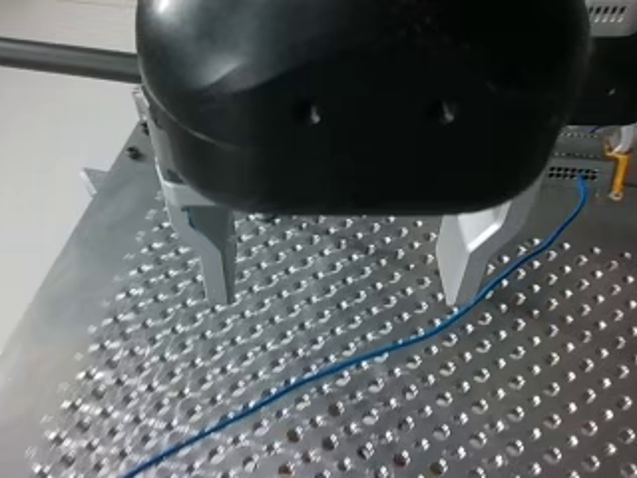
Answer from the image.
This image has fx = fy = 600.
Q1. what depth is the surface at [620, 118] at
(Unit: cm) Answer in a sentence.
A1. The distance between the lens and the surface at [620, 118] is 34.8 centimeters.

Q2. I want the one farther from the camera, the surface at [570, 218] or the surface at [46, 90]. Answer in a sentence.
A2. As for the surface at [570, 218] and the surface at [46, 90], the farther away is the surface at [46, 90].

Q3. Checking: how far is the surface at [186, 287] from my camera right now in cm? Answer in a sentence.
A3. Looking through the camera, the surface at [186, 287] is about 40.5 centimeters away.

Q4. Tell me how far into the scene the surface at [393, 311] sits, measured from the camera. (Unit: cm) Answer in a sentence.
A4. The surface at [393, 311] is at a depth of 39.4 centimeters.

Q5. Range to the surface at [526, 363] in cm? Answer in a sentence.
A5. The range from the camera to the surface at [526, 363] is 37.1 centimeters.

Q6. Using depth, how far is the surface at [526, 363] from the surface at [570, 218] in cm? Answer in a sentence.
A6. A straight line from the surface at [526, 363] to the surface at [570, 218] would be 12.4 centimeters long.

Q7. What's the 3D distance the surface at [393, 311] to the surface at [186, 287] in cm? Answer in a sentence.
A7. The vector from the surface at [393, 311] to the surface at [186, 287] has a length of 13.9 centimeters.

